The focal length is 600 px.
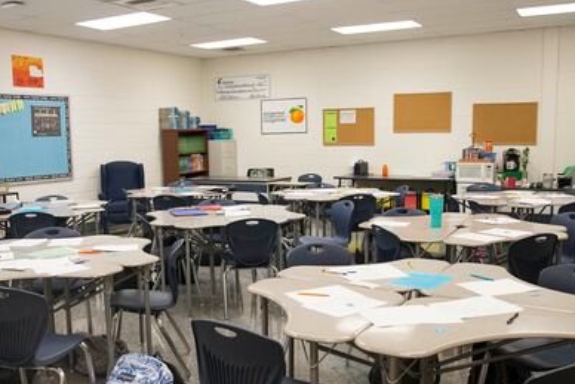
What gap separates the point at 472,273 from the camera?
10.6 feet

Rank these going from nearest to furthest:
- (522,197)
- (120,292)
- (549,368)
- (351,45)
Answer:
(549,368), (120,292), (522,197), (351,45)

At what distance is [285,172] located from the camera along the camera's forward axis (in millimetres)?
11403

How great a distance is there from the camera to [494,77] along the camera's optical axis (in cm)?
963

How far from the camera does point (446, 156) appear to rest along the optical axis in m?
10.0

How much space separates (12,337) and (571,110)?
8730 mm

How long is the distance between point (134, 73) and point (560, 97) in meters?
6.75

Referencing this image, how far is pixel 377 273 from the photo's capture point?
3235 millimetres

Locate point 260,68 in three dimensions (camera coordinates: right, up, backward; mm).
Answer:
(-530, 2319, -11368)

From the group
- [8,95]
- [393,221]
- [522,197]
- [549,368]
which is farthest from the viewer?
[8,95]

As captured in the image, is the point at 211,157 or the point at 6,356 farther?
the point at 211,157

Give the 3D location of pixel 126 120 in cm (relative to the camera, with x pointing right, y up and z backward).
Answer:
(-273, 121, -1000)

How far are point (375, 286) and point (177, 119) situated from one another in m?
8.48

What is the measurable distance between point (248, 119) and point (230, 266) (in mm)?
6802

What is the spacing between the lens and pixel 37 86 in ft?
27.7

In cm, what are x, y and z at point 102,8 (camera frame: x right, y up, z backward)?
(-218, 217, -698)

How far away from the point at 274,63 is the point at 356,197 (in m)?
5.41

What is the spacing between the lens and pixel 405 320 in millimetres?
2432

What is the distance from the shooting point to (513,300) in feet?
8.92

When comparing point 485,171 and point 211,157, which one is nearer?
point 485,171

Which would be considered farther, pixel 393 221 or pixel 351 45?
pixel 351 45

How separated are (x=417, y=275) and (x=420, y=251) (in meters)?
1.34

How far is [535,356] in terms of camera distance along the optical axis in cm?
288
